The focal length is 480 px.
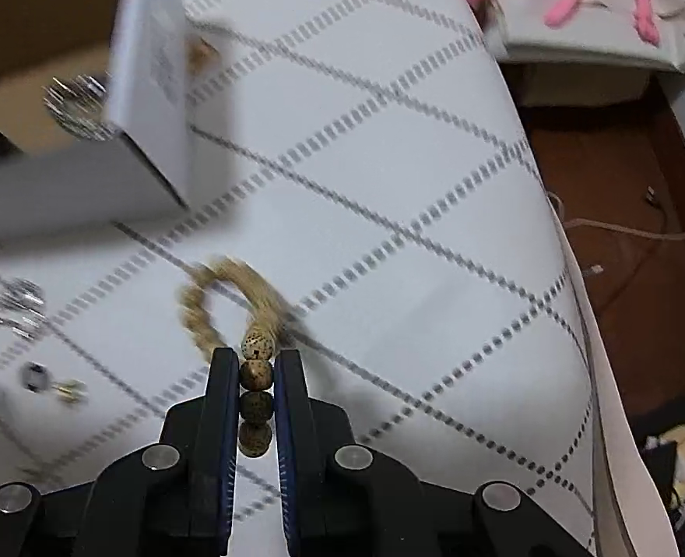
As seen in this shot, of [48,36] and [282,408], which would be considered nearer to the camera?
[282,408]

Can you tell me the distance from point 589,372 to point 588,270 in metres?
0.49

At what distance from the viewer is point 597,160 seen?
0.67 metres

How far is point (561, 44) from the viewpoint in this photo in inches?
19.58

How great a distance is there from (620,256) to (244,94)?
0.63 metres

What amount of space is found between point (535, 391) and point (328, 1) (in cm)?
21.2

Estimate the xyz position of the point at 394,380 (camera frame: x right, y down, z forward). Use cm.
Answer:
(2.1, 3.9, 18.2)

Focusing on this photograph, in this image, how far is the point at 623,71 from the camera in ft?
1.80

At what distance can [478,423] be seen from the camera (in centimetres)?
17.6

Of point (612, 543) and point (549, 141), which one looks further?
point (549, 141)

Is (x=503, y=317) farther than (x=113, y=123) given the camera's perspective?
Yes

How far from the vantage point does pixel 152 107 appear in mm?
157

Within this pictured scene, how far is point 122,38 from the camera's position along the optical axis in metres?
0.14

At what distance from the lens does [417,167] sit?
20.1 cm

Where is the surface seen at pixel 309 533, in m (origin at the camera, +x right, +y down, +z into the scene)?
(-0.003, 0.039, 0.066)

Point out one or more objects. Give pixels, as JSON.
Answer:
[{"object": "wooden bead bracelet", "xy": [228, 304]}]

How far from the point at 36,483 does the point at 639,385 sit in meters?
0.72

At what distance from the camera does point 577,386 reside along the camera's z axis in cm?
18.2
